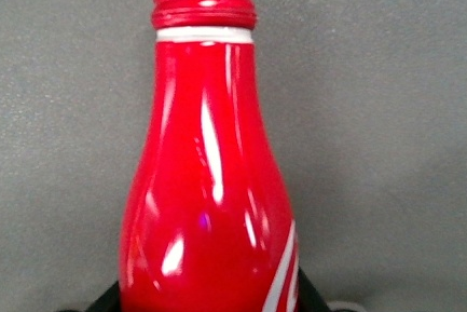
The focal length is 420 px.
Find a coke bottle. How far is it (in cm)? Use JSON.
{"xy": [207, 260], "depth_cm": 10.2}
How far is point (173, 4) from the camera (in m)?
0.105
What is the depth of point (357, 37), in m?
0.142
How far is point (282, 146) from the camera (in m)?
0.147
